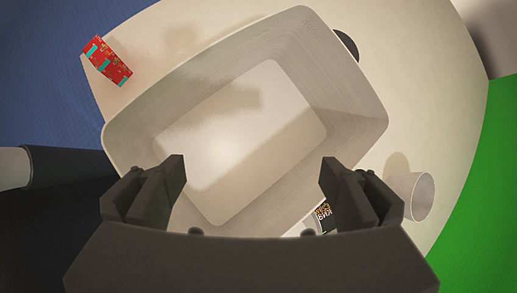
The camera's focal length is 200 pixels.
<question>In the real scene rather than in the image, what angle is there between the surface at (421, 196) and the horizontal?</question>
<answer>84°</answer>
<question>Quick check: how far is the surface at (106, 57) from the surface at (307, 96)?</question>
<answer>30.0 centimetres</answer>
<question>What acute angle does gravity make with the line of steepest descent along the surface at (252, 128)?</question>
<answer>90°</answer>
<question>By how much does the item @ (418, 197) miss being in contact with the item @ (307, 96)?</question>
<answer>16.0 centimetres</answer>
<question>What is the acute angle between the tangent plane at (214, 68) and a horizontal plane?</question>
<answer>90°</answer>
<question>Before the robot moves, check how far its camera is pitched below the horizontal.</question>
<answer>78°</answer>
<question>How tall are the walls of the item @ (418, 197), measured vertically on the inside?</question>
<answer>8.2 centimetres</answer>
